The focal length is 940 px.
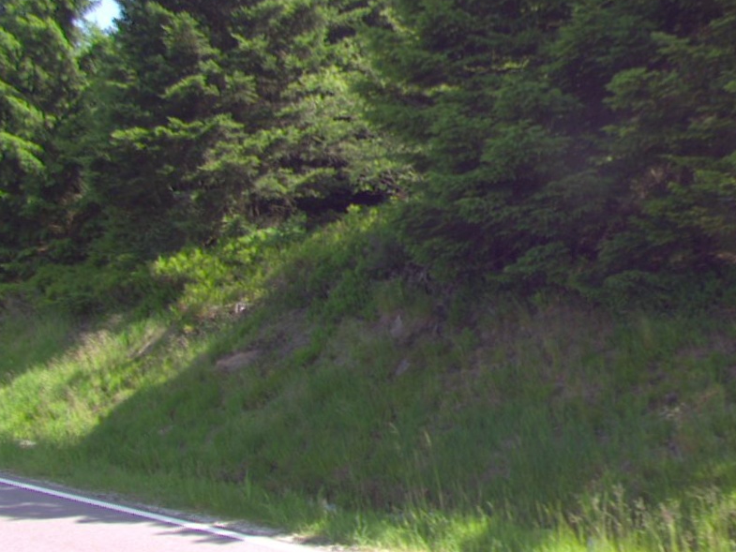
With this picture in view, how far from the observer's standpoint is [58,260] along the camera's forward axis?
30533mm

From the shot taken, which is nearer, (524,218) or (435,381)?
(524,218)

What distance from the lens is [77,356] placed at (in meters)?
20.3

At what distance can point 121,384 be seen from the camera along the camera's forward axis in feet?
58.5

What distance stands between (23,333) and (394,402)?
15.6 m

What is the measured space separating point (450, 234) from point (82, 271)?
63.9 feet

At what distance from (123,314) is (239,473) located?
1049cm

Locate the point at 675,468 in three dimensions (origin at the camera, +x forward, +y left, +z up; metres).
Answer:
(7.69, -2.64, -1.60)

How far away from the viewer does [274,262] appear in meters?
16.8

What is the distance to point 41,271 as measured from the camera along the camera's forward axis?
28.1 meters

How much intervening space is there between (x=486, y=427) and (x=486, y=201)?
234 centimetres

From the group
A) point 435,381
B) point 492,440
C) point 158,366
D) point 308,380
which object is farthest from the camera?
point 158,366

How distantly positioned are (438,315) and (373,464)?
115 inches

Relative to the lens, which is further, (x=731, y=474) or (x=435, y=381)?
(x=435, y=381)

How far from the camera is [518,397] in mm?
10107

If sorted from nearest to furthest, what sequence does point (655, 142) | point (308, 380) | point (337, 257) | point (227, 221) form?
point (655, 142), point (308, 380), point (337, 257), point (227, 221)

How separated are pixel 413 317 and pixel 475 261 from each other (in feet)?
6.57

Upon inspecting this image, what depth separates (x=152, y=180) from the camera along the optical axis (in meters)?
21.5

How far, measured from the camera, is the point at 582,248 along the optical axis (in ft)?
37.0

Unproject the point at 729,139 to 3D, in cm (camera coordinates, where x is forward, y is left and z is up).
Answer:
(867, -347, 129)

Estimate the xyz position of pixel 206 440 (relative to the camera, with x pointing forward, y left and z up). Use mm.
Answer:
(13457, 2207, -2240)

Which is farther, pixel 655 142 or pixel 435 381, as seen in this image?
pixel 435 381

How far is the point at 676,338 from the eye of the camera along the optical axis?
9381mm
